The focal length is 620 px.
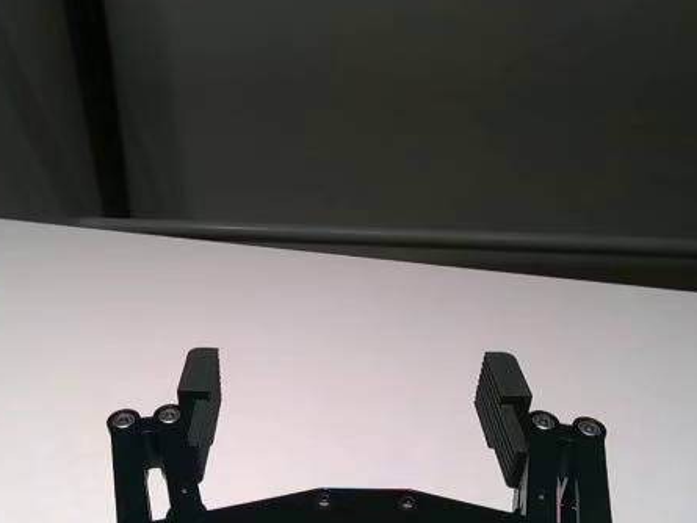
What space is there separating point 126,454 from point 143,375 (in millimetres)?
215

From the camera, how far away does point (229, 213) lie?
38.25 inches

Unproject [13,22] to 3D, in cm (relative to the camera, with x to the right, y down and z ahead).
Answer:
(-41.0, -29.2, 73.9)

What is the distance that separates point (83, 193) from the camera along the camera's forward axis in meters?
0.932

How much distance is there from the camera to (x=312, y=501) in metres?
0.113

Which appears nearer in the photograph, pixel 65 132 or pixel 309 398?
pixel 309 398

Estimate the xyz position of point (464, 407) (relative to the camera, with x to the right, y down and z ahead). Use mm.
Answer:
(60, 76, 320)

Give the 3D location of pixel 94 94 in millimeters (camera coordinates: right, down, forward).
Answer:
(-386, -253, 924)

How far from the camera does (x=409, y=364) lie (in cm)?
35.1

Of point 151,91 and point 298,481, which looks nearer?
point 298,481

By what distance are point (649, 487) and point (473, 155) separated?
0.676 meters

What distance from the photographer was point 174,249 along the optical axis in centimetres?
46.6

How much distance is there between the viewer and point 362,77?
85.7 centimetres

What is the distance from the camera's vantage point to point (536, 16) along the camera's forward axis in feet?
2.665

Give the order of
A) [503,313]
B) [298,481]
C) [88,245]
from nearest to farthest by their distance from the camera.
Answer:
[298,481], [503,313], [88,245]

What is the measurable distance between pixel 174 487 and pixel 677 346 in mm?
341

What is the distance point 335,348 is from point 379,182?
23.41 inches

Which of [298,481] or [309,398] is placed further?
[309,398]

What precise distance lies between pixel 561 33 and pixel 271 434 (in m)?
0.715

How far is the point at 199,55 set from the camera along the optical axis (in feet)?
2.817

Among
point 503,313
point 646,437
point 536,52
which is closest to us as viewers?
point 646,437

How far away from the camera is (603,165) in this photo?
0.903 m

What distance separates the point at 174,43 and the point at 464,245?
0.483 metres
